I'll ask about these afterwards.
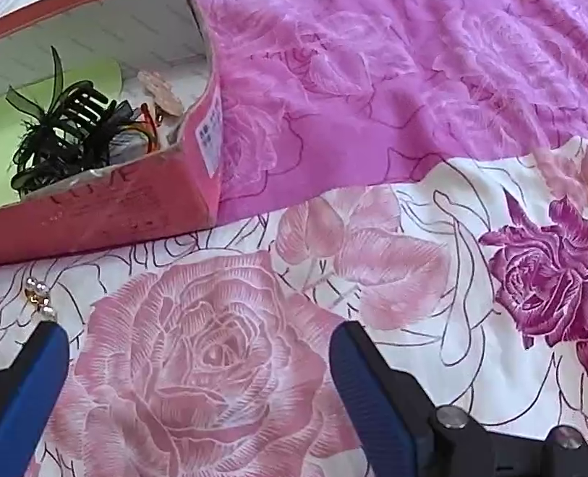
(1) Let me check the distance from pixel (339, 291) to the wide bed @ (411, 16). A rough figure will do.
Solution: 238 millimeters
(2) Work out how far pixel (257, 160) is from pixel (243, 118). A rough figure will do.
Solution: 36 millimeters
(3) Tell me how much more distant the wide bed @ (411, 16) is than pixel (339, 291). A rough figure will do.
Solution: 126 millimeters
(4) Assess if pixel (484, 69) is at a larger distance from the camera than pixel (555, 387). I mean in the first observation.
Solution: Yes
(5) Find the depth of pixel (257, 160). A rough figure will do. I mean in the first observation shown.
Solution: 227 millimeters
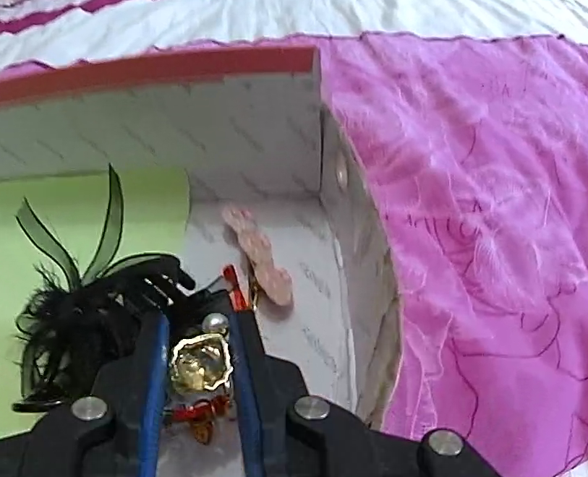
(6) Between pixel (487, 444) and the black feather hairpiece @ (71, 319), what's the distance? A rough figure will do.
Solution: 145 millimeters
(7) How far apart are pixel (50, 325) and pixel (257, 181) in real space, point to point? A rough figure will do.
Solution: 128 millimeters
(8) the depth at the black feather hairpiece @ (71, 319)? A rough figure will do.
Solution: 123 millimeters
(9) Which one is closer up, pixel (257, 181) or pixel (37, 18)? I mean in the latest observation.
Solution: Pixel (257, 181)
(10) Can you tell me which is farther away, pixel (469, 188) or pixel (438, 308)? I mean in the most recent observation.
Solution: Pixel (469, 188)
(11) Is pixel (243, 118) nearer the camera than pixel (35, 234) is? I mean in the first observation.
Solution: No
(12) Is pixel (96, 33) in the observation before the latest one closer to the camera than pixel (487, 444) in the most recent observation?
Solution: No
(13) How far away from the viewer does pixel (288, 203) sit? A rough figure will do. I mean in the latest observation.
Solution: 225 millimeters
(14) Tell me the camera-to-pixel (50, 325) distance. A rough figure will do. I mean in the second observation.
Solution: 126 millimeters
